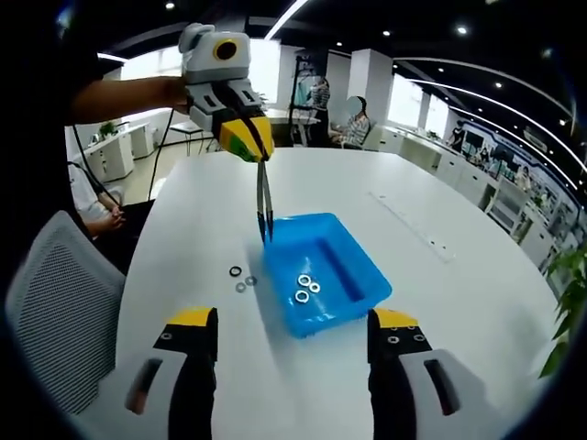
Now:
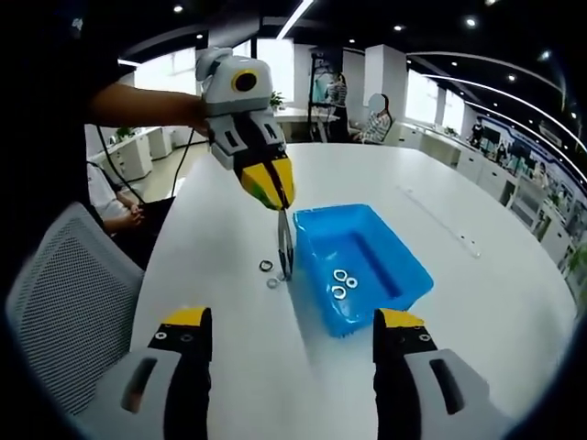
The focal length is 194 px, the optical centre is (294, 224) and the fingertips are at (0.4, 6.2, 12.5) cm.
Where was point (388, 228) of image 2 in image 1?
[351, 237]
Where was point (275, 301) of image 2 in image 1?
[243, 304]
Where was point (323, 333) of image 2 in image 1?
[286, 334]
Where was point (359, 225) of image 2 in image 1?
[325, 234]
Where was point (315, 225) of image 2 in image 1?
[284, 233]
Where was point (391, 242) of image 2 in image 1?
[353, 250]
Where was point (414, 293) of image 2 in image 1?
[374, 298]
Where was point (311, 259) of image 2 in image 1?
[277, 265]
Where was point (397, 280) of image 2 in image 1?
[360, 285]
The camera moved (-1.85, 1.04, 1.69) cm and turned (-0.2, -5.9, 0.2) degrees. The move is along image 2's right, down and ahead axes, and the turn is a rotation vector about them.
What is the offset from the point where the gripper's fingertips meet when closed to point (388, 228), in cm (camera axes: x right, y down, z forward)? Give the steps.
Match in image 1: (351, 237)
Lens distortion: too large to triangulate
Depth: about 24.0 cm
Right of the camera: about 12.6 cm
Down from the camera: about 0.5 cm
Offset = (right, down, depth) - fingertips = (12.6, 0.5, 24.0) - (0.4, 6.2, 12.5) = (12.2, -5.7, 11.5) cm
If I closed now, would that point be between the fingertips? no
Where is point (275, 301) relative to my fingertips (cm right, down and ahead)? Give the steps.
Match in image 1: (243, 304)
Lens distortion: too large to triangulate
Depth: about 21.2 cm
Right of the camera: about -2.2 cm
Down from the camera: about 8.8 cm
Offset = (right, down, depth) - fingertips = (-2.2, 8.8, 21.2) - (0.4, 6.2, 12.5) = (-2.6, 2.6, 8.7) cm
If I closed now, would that point be between the fingertips? no
